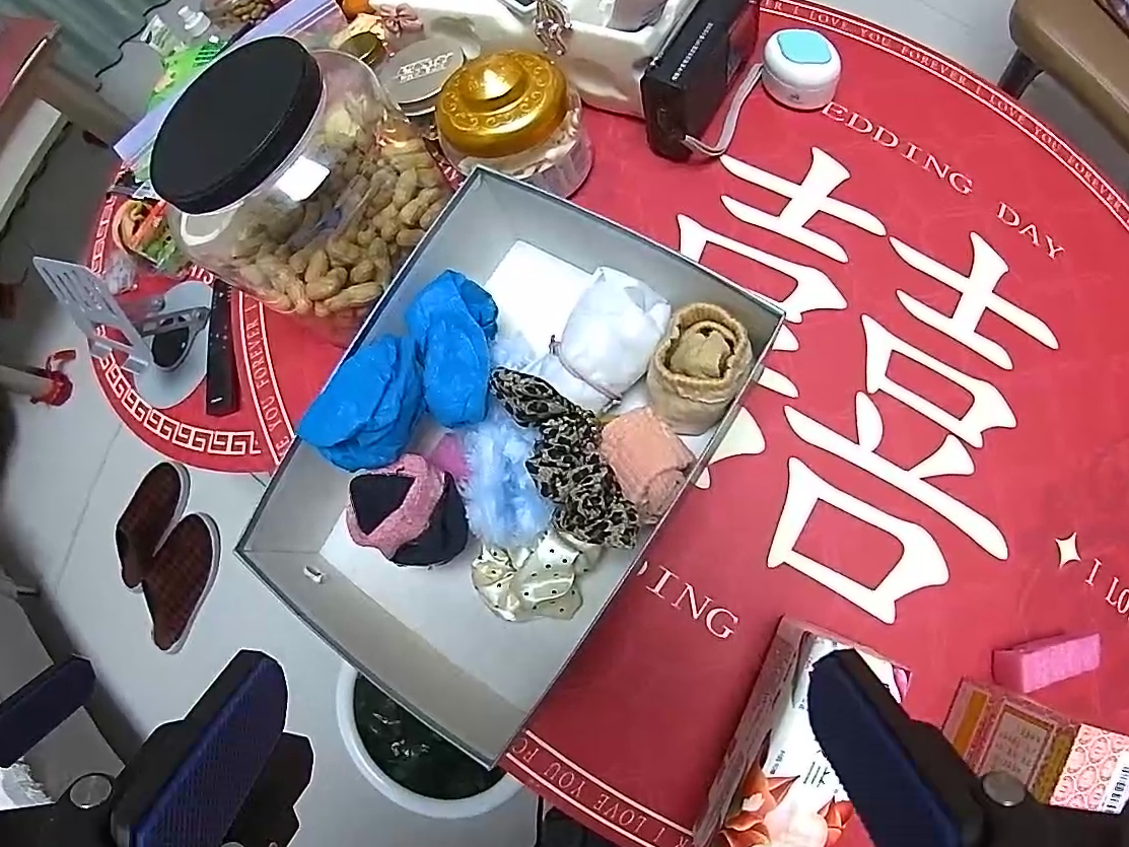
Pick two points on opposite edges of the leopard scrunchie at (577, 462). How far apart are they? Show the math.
Real size ~ 9.7 cm
Opposite edges: (533, 375), (609, 547)
Size in the image = sqrt((609 - 533)**2 + (547 - 375)**2) = 188 px
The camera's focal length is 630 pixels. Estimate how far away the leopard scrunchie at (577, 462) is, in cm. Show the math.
Distance from the camera = focal length * real size / size in the image = 630 * 9.7 / 188 = 32.5 cm
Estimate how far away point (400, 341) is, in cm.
34.3
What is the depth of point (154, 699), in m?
0.991
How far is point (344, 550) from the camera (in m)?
0.440
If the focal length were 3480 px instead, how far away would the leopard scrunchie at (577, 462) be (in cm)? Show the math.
Distance from the camera = focal length * real size / size in the image = 3480 * 9.7 / 188 = 179.6 cm
